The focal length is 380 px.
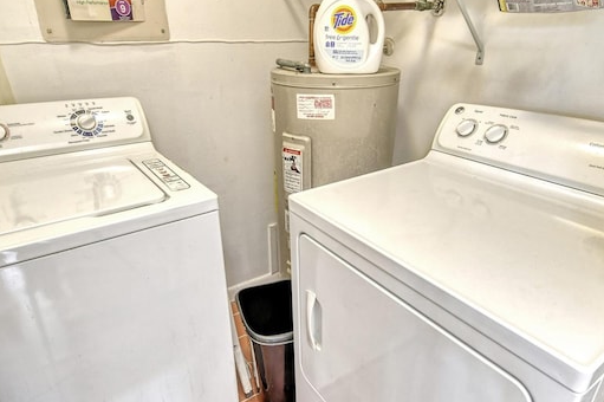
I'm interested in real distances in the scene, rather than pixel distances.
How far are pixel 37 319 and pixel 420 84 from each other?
167 centimetres

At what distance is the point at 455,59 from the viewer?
160cm

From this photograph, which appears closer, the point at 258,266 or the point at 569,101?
the point at 569,101

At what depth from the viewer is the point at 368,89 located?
1446 mm

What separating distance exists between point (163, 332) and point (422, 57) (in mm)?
1522

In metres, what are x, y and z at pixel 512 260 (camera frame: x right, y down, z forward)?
(0.43, 0.12, 0.78)

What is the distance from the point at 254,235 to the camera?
7.35 feet

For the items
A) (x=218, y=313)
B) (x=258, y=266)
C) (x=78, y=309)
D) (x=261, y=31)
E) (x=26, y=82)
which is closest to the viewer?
(x=78, y=309)

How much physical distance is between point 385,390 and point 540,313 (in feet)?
1.44

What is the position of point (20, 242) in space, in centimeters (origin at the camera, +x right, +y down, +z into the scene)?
(-62, 9, 84)

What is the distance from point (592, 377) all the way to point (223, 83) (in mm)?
1763

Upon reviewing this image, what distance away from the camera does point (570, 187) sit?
1.08 metres

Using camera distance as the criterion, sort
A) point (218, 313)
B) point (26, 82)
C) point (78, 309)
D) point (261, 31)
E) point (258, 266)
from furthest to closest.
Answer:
point (258, 266) > point (261, 31) > point (26, 82) > point (218, 313) > point (78, 309)

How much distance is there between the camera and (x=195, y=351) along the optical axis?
1205mm

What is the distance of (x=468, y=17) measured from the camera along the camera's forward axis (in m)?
1.38

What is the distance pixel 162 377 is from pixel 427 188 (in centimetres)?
100

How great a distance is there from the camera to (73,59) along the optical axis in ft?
4.98

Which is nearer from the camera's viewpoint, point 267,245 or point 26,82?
point 26,82

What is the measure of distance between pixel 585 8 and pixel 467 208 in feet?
1.73

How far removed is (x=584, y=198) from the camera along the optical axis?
1042 millimetres

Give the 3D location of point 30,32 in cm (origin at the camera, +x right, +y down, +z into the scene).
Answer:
(-98, -60, 141)

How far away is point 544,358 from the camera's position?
56 cm

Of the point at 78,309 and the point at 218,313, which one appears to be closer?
the point at 78,309
